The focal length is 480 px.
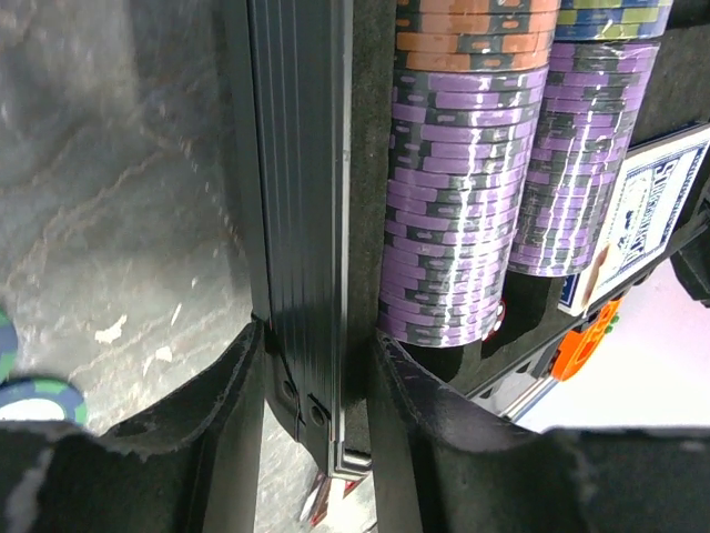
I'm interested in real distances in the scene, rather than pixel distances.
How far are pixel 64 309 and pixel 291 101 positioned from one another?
9.1cm

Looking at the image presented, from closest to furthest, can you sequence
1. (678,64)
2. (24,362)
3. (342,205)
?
(342,205), (24,362), (678,64)

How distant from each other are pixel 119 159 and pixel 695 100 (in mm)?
236

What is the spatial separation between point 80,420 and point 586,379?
2.524 feet

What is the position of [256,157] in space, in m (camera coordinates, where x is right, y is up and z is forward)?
(-0.025, 0.027, 0.119)

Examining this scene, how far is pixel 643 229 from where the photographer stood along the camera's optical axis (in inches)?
8.70

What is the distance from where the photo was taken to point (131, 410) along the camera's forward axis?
172 mm

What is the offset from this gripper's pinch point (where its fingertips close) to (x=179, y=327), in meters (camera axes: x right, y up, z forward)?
(-0.052, -0.003, 0.020)

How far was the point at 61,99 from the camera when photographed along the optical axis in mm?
108

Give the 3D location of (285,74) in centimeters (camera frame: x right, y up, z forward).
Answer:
(-1.5, 4.1, 10.1)

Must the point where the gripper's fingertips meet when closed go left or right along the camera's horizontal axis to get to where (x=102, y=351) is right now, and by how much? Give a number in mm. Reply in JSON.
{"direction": "left", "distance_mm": 70}

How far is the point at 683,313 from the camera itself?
628 mm

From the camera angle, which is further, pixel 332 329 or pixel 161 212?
pixel 161 212

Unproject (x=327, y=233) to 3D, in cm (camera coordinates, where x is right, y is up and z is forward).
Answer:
(-0.6, 0.7, 10.9)

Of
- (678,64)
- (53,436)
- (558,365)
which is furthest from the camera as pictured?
(558,365)

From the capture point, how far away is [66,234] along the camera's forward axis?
4.89 inches

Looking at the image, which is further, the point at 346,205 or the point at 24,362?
the point at 24,362

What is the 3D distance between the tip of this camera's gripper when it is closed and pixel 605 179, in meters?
0.099

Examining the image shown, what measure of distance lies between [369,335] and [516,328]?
0.330 ft

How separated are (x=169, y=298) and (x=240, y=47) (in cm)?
8.7

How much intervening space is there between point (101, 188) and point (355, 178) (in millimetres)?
71

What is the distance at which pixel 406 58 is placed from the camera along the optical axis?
0.103 meters

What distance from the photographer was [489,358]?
0.194 metres

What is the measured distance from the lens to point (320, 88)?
9.5 cm

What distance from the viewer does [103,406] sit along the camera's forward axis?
162 millimetres

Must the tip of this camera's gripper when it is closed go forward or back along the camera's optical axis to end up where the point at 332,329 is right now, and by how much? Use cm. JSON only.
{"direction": "back", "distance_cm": 2.9}
